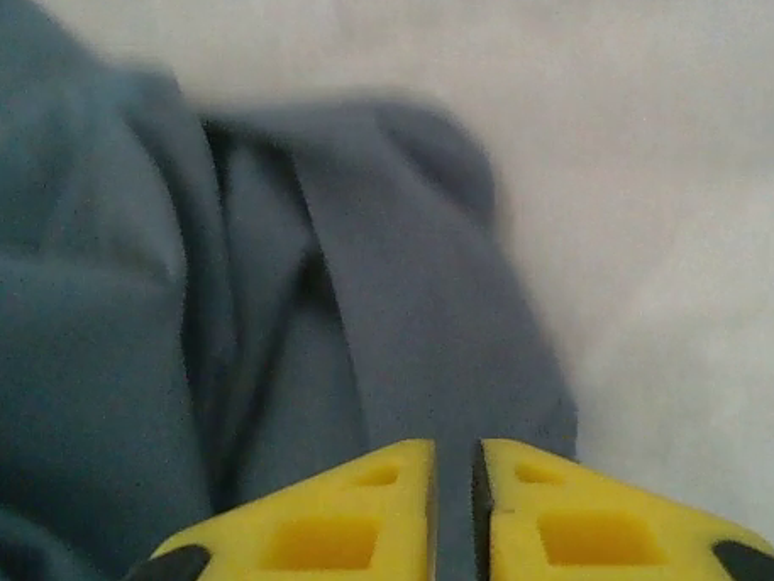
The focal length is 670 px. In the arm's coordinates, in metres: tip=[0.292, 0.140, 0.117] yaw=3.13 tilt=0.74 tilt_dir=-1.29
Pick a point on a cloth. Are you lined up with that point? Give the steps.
Cloth: pixel (180, 310)
Where the gripper would land if it went straight down: (536, 435)
Error right in the image ≈ -0.081 m
Error up in the image ≈ 0.031 m
Image right, in the arm's axes = (cos(yaw), sin(yaw)) = (cos(3.13), sin(3.13)) = (-1.000, 0.012)
Image up, in the arm's axes = (-sin(yaw), cos(yaw)) = (-0.012, -1.000)
Move = error right × image right + error up × image up = -0.081 × (-1.000, 0.012) + 0.031 × (-0.012, -1.000) = (0.081, -0.032) m
Goal = tip + move = (0.292, 0.140) + (0.081, -0.032) = (0.373, 0.108) m
Length of the move = √(0.081² + (-0.032)²) = 0.087 m
Lined up (within 0.02 m)? 0.087 ≥ 0.02, so no
